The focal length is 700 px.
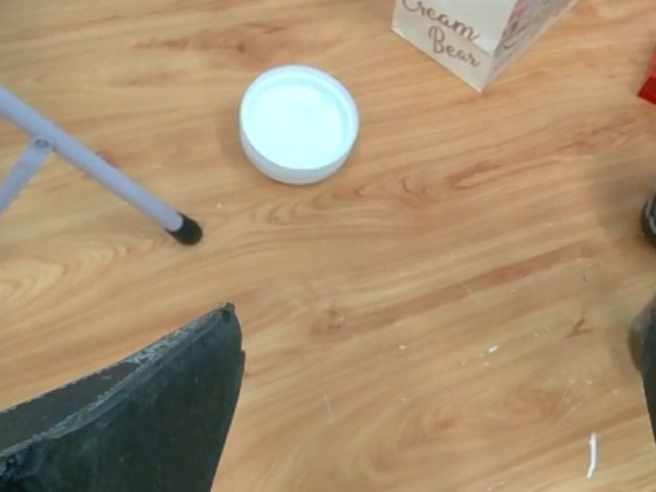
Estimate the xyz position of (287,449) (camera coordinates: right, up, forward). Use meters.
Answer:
(-0.026, -0.139, 0.487)

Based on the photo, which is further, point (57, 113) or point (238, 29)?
point (238, 29)

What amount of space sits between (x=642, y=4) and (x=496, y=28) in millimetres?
262

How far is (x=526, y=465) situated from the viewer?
1.592 ft

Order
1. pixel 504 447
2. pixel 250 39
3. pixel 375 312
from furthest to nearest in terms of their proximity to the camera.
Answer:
pixel 250 39
pixel 375 312
pixel 504 447

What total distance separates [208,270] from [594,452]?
1.048 feet

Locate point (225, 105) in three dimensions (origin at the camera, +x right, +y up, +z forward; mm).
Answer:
(-85, 121, 621)

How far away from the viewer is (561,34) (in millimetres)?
688

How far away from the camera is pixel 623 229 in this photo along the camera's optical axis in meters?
0.581

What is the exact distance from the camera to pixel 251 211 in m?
0.573

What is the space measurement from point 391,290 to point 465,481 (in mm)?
154

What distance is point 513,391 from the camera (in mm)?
510

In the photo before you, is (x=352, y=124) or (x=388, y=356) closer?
(x=388, y=356)

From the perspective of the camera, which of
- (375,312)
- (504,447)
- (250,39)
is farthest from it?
(250,39)

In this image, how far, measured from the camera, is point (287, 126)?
565 mm

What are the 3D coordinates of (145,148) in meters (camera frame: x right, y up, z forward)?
(-0.145, 0.079, 0.595)

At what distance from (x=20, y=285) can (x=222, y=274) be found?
0.139 m

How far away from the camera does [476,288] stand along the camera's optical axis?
0.549 metres

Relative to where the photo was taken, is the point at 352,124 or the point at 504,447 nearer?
the point at 504,447

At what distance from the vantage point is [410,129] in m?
0.620

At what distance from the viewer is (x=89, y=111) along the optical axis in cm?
60.9

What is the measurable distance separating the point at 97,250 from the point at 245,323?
4.90 inches

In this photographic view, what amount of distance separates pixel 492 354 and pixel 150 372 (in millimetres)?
445
